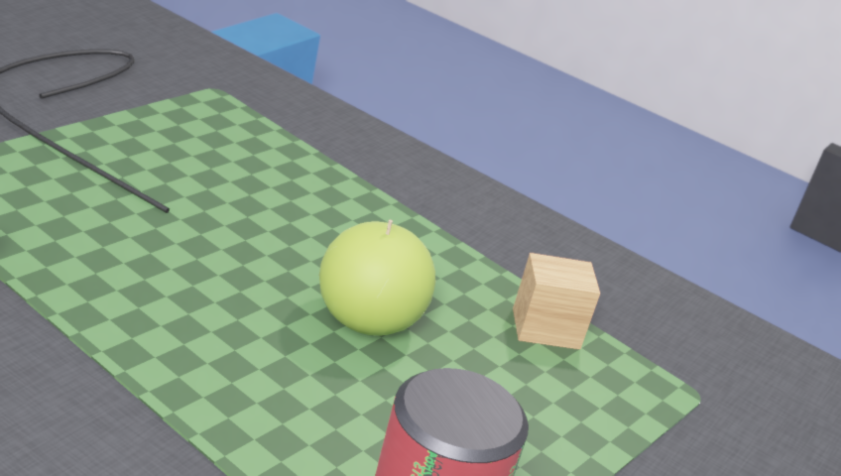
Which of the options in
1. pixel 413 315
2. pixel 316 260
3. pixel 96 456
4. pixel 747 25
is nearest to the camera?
pixel 96 456

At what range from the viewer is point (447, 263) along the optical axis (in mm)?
896

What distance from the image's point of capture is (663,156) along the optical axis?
3019 mm

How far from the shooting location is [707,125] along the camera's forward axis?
3168 millimetres

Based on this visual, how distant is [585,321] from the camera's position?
2.702 ft

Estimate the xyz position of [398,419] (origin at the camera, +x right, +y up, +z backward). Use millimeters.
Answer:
(-10, -85, -552)

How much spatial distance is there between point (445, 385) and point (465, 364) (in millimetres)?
222

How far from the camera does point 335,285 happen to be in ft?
2.510

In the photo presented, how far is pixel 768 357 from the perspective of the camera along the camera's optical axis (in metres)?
0.882

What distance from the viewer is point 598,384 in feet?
2.646

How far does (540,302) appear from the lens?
0.813 meters

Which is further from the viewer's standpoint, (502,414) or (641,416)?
(641,416)

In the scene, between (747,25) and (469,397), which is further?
(747,25)

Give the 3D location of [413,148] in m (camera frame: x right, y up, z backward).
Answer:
(-0.007, 0.080, -1.046)

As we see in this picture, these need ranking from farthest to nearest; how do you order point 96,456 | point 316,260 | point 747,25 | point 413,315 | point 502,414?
point 747,25 → point 316,260 → point 413,315 → point 96,456 → point 502,414

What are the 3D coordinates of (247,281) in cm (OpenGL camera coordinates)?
(-12.1, -3.0, -82.2)

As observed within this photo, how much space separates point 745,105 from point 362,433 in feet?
8.458

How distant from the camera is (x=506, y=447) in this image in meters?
0.546

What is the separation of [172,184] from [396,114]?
6.608ft

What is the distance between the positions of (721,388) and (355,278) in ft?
0.916

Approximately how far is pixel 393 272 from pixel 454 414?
21.2 centimetres

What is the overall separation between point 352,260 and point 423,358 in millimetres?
86

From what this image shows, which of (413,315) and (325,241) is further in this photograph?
(325,241)
